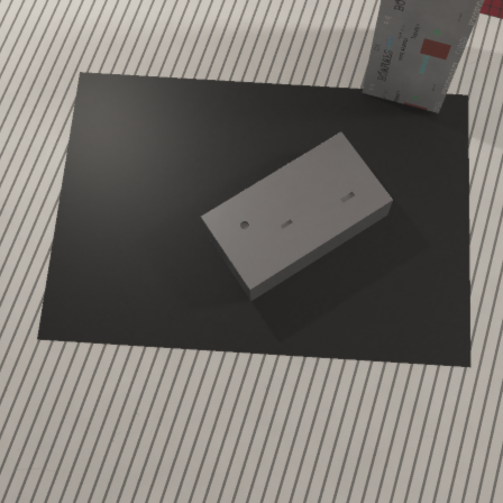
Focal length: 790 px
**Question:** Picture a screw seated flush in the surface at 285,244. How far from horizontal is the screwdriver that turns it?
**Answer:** Around 90°

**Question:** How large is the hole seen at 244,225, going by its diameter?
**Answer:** Around 1.0 centimetres

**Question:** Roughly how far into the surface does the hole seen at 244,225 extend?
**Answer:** Around 0.5 centimetres

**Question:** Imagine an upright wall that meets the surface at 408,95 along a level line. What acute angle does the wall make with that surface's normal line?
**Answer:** Around 90°

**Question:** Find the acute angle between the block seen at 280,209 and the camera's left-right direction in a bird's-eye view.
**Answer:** Around 33°

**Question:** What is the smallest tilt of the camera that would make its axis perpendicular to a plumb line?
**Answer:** Around 71°

